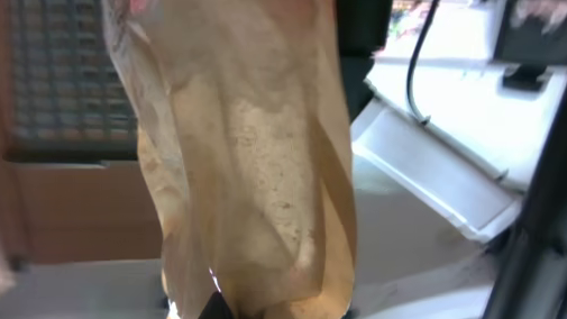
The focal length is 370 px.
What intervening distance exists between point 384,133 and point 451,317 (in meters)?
0.242

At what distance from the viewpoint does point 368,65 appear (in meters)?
0.337

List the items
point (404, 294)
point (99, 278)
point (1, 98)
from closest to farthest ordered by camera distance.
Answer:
point (404, 294) < point (1, 98) < point (99, 278)

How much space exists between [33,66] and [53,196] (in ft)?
1.961

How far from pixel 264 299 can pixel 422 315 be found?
431mm

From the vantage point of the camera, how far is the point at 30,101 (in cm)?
50.9

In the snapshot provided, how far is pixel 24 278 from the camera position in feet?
3.334

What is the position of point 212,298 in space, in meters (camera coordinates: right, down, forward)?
(-0.017, 0.032, 0.083)

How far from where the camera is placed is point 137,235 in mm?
1051

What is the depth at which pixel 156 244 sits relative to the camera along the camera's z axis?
3.523ft

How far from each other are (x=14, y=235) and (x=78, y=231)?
18.0 centimetres

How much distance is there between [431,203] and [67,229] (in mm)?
1008

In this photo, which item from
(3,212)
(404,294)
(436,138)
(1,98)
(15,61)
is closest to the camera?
(436,138)

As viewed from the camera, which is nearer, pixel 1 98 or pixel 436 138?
pixel 436 138

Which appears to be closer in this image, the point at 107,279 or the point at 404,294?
the point at 404,294

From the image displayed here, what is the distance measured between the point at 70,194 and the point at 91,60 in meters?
0.617

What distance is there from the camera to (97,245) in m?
1.037

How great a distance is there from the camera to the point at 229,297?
0.247 ft

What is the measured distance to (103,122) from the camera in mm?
535

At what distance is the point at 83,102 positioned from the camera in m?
0.521

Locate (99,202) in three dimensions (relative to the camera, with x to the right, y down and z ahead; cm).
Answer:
(-52.9, 12.4, 99.6)

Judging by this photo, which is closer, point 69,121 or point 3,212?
point 69,121

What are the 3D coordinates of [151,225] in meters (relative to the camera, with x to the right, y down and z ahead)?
(-0.396, 0.196, 1.049)
